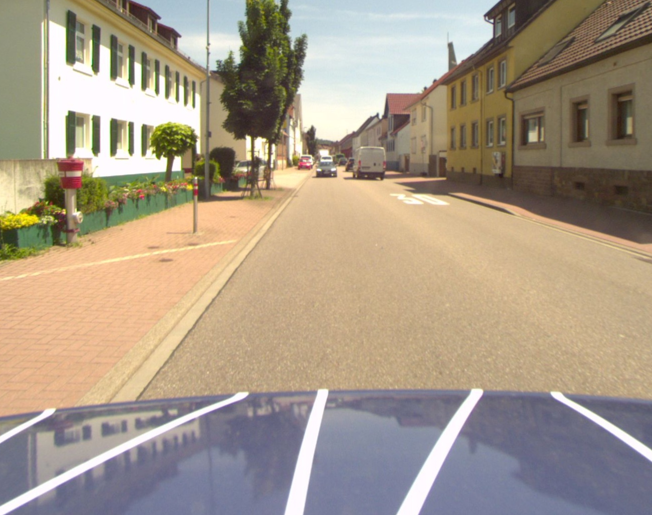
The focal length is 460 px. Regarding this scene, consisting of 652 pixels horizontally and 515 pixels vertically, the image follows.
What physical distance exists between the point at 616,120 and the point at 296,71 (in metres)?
12.4

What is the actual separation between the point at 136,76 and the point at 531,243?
762 inches

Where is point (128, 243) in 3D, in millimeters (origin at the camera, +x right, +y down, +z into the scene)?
(-3623, -300, 8451)

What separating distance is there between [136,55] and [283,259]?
18.1m

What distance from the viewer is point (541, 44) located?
18960mm

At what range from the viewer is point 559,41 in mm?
18959

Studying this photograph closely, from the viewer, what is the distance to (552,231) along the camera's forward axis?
1080 cm

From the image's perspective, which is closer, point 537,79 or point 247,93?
point 247,93

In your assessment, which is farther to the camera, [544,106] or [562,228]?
[544,106]

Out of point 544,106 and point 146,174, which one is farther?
point 146,174

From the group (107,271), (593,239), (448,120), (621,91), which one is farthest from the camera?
(448,120)

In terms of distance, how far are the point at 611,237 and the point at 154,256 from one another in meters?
9.20

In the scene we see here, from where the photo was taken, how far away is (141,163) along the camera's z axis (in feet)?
72.8

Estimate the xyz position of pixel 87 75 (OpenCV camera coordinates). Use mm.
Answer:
(-9279, -7011, 16554)

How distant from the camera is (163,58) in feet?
77.9

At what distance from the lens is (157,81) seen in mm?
23114

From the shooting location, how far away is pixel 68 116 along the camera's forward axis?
15568 mm

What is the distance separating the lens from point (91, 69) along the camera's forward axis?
16.8 metres

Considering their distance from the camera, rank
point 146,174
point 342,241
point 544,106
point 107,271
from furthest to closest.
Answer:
point 146,174 → point 544,106 → point 342,241 → point 107,271

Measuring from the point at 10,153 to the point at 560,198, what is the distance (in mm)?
19053

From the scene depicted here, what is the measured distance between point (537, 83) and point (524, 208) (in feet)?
19.5

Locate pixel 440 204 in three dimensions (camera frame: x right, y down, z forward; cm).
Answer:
(410, -196, 1641)

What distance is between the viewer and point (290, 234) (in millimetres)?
9953
